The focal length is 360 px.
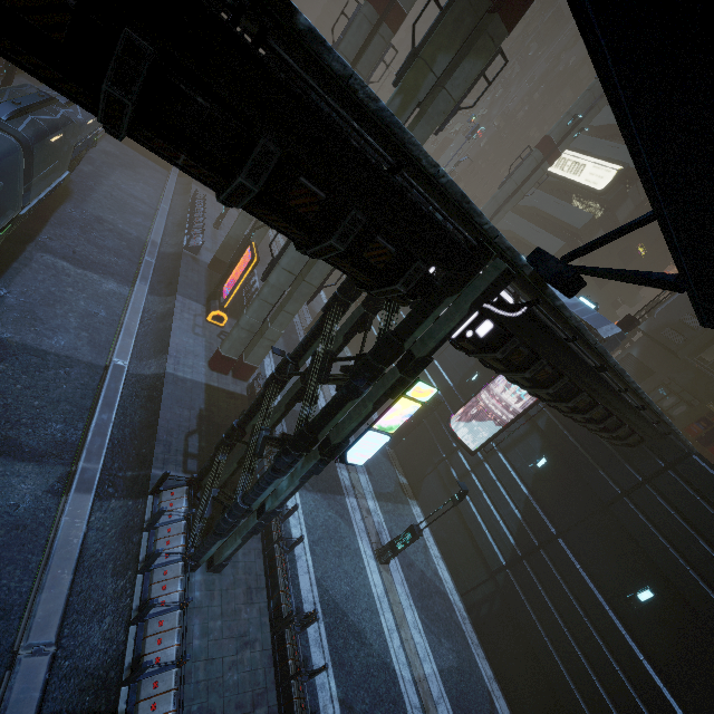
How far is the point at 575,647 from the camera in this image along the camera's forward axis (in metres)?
13.7

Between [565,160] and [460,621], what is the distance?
130ft

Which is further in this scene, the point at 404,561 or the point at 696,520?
the point at 404,561

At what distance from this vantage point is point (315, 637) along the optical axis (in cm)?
1175

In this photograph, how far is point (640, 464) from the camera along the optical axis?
46.4 feet

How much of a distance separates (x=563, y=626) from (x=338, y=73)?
19195 millimetres

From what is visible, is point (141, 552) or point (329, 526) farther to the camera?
point (329, 526)

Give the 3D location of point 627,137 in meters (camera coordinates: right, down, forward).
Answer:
(1.94, -1.58, 2.57)

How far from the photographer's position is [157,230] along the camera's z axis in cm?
2575

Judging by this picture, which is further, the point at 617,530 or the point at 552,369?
the point at 617,530

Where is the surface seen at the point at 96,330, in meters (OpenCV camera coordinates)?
(-12.06, -1.21, 16.53)

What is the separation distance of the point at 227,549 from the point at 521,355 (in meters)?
9.80

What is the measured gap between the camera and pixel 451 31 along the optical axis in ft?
39.2

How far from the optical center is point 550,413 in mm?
17453

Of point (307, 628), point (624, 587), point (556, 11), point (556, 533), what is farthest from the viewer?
point (556, 11)

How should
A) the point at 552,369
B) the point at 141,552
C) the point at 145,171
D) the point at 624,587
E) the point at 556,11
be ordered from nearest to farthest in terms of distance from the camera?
the point at 552,369 < the point at 141,552 < the point at 624,587 < the point at 145,171 < the point at 556,11

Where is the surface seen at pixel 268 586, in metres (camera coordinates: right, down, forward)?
(-2.94, 7.60, 11.83)

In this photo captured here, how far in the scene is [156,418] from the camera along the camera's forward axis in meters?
14.1

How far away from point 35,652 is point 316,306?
95.0 feet

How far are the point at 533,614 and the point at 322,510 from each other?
32.5ft

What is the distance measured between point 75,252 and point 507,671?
29.3 metres

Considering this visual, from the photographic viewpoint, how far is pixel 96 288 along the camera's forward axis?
18547 millimetres

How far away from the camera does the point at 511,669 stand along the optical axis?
15.1 m
